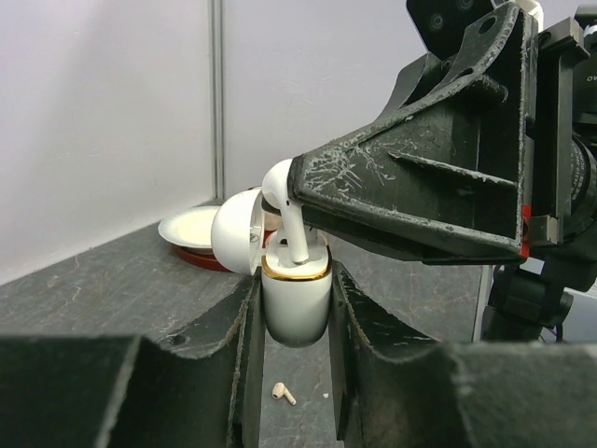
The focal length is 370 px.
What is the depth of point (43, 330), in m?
0.505
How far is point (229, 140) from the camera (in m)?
1.017
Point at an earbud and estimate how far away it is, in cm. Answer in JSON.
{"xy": [274, 187], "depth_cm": 10.9}
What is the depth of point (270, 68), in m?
0.889
